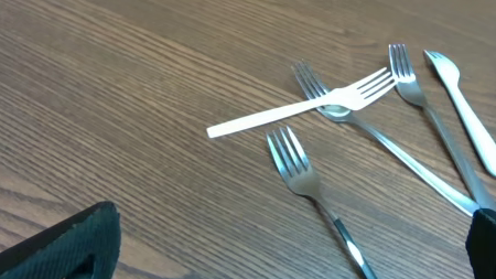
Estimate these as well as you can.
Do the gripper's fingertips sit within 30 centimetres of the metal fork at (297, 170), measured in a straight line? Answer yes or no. yes
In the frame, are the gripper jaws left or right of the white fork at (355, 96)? left
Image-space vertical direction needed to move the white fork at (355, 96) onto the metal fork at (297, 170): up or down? down
